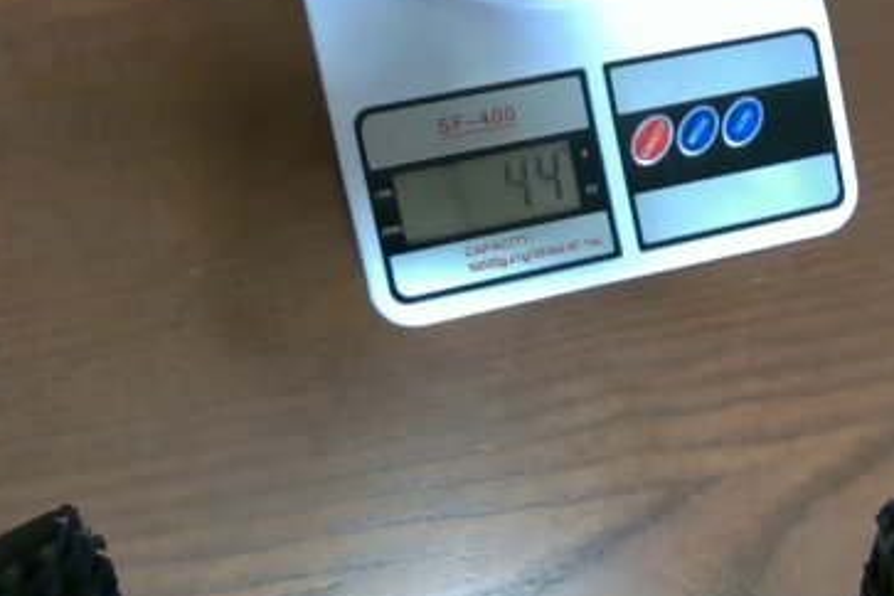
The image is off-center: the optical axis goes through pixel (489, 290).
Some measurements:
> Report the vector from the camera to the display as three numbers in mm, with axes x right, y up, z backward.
(-4, 27, -225)
